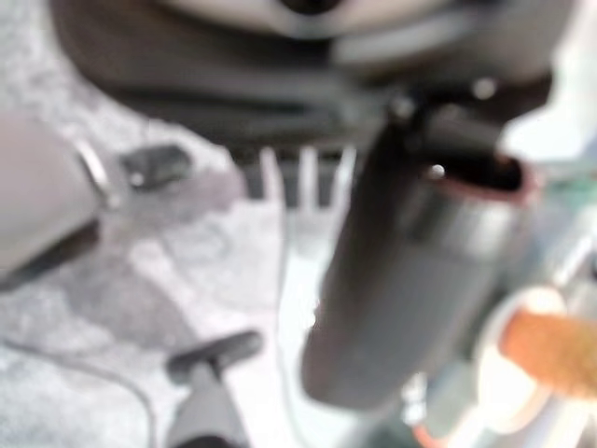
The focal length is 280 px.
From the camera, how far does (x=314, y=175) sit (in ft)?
0.458

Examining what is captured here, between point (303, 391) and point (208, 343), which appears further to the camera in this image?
point (208, 343)

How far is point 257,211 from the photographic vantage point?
55.7 centimetres

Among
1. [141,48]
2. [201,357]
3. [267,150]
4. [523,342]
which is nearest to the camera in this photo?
[141,48]

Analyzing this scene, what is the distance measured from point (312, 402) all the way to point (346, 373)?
0.088ft

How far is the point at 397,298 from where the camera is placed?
0.203 ft

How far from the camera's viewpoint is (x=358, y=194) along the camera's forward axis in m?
0.065

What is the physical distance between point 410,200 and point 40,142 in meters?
0.167

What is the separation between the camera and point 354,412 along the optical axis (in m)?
0.092

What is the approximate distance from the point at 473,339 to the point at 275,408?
0.486 meters

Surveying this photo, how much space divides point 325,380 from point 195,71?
89 millimetres

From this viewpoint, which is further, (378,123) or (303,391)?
(303,391)

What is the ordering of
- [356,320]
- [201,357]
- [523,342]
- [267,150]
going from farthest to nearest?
[201,357], [523,342], [267,150], [356,320]

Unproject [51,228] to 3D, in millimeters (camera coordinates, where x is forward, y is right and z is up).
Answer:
(129, -120, 3)

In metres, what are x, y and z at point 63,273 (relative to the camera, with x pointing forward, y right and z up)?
(0.453, -0.400, -0.061)

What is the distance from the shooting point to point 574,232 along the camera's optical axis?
0.386 m

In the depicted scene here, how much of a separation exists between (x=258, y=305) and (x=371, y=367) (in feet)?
1.737

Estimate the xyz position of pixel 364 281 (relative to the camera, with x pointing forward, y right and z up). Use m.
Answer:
(0.065, 0.012, -0.011)

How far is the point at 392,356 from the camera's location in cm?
7.3

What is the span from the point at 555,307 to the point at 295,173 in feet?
1.318

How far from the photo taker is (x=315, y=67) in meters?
0.045

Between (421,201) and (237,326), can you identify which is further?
(237,326)

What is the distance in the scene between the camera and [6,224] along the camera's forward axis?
4.17 inches
